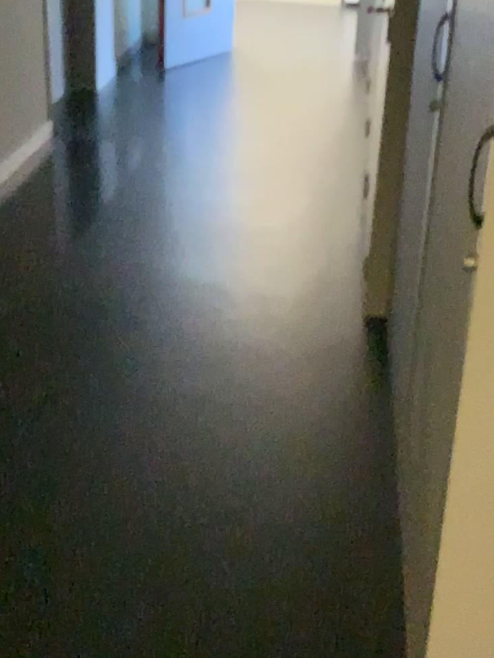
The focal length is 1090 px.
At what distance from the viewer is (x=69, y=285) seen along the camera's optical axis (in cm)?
389

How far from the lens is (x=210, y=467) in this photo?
9.27 feet

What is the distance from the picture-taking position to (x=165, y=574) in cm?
242

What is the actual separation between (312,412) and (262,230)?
4.85 ft

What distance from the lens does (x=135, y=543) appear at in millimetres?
2520

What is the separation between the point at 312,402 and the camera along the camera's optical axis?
315 cm

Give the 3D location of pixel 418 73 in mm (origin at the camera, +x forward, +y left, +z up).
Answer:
(2985, -473, 704)

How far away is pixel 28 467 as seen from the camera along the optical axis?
2.79 meters

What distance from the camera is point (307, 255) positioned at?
4184mm

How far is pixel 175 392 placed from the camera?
3183 mm

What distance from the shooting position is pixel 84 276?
397 centimetres

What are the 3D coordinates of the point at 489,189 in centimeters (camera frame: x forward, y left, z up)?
(152, -34, 20)

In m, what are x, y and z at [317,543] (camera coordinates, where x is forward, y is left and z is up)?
(2.53, -0.16, -0.50)
